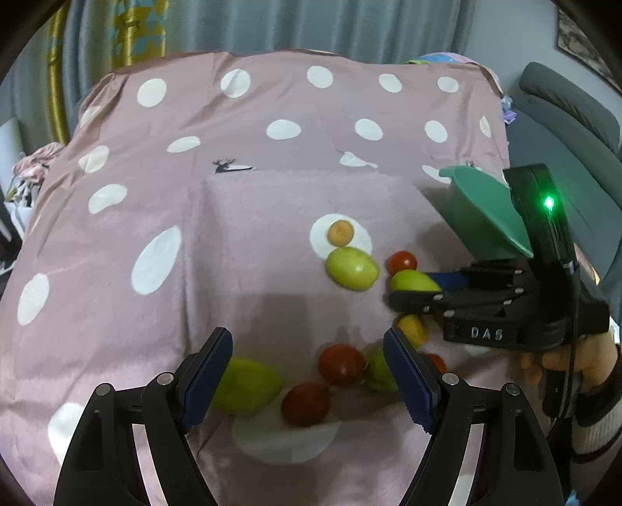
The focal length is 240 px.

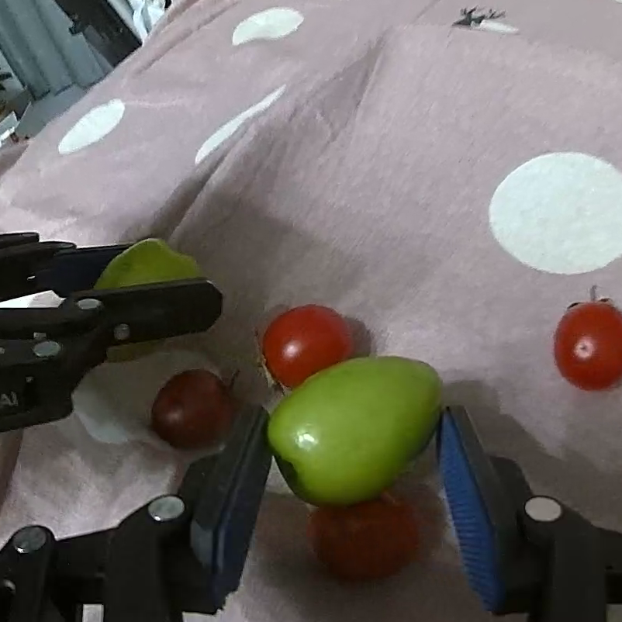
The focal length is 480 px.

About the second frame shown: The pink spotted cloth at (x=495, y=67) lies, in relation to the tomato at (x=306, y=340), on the right side of it in the image.
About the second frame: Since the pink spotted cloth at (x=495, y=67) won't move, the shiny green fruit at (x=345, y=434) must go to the right in the image to meet it.
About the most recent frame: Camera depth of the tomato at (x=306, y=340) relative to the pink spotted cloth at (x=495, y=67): closer.
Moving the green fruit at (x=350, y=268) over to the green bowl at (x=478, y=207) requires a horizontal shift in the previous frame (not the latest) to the right.
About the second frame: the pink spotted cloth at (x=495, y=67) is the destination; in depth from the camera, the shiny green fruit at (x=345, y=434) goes farther
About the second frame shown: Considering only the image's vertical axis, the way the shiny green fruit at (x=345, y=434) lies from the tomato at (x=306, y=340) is down.
